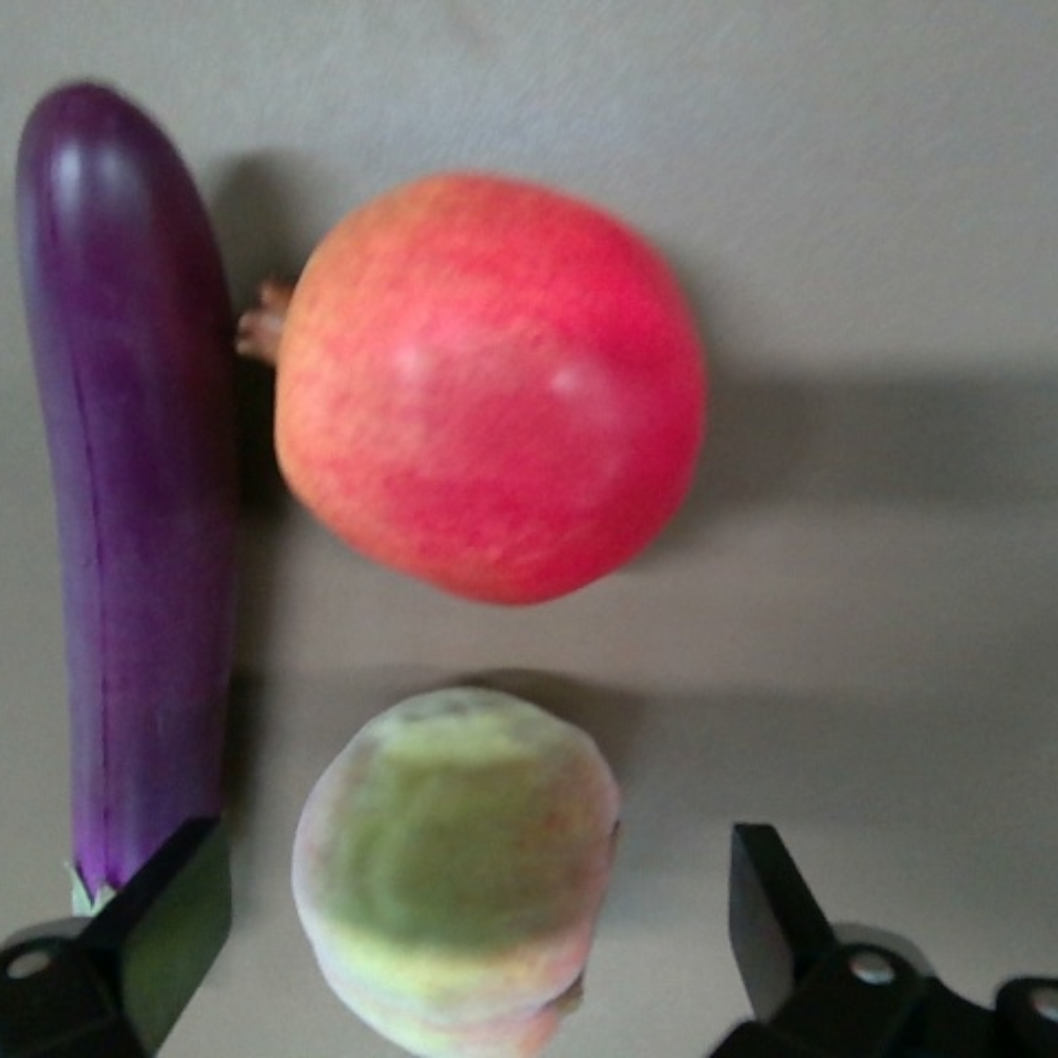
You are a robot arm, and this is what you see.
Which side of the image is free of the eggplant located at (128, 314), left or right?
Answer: Right
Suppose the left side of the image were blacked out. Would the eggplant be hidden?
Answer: Yes
